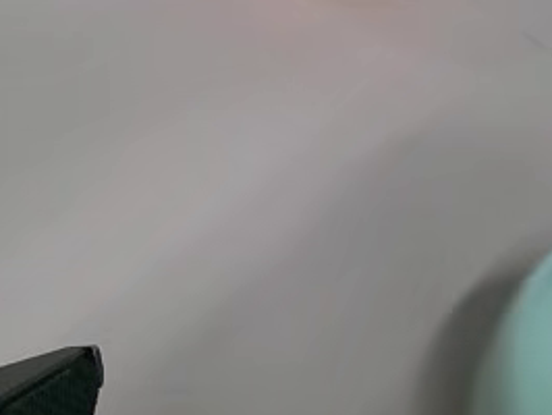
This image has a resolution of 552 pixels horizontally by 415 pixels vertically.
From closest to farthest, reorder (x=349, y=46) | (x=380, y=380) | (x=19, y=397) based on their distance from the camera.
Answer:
(x=19, y=397)
(x=380, y=380)
(x=349, y=46)

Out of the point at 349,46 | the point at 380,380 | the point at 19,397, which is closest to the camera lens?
the point at 19,397

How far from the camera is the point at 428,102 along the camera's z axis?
0.334 m

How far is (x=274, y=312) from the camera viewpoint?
25.1 centimetres

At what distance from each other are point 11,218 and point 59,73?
63 millimetres

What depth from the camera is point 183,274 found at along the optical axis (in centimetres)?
25.2

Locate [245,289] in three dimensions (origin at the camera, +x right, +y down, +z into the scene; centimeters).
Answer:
(-0.9, 2.6, 25.4)

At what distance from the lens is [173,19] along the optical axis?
31.8 centimetres

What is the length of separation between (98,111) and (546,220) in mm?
171

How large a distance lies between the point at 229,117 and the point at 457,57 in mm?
117

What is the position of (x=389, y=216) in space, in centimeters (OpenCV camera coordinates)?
(4.0, 0.4, 28.9)

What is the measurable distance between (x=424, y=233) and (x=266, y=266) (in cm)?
6.2

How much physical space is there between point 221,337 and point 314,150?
8.7 cm

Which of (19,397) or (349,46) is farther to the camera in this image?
(349,46)

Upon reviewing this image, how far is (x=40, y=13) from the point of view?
303 millimetres

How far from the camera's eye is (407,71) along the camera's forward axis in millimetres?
341

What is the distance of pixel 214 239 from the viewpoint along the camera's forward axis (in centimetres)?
26.3

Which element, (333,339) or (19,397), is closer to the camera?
(19,397)

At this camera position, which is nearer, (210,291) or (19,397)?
(19,397)

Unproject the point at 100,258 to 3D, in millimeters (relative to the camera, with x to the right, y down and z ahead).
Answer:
(-52, 16, 248)

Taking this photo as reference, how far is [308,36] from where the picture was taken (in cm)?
33.4

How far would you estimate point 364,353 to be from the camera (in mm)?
250

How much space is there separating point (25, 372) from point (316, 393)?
15.8cm
